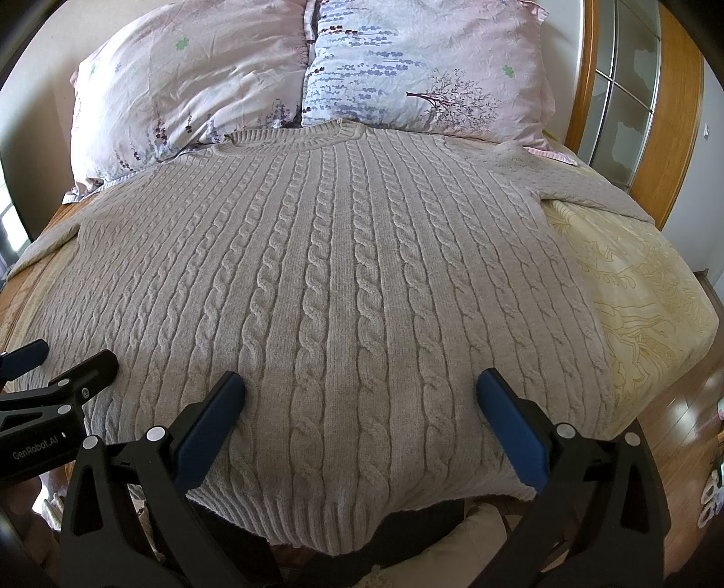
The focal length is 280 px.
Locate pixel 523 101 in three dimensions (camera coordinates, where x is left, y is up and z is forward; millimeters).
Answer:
(-251, 300, 297)

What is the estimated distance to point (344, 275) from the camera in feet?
0.460

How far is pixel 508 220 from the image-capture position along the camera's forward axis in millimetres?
181

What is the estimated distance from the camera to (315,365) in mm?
107

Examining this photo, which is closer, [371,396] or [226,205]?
[371,396]

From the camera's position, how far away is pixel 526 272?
0.478 ft

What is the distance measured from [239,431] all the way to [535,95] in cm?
54.0

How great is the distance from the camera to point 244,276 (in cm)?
13.9

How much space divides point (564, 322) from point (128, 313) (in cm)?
24.6

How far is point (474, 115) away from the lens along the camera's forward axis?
317mm

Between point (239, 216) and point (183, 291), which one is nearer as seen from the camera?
point (183, 291)

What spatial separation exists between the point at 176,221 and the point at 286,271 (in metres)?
0.127

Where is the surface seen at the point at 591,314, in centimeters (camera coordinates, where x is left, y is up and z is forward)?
(-13.8, -1.2, 12.5)

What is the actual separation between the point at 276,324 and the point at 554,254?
0.594 feet

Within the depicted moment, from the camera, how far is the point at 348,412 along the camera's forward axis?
0.312ft

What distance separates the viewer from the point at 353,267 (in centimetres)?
14.4

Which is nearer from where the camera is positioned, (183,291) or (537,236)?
(183,291)
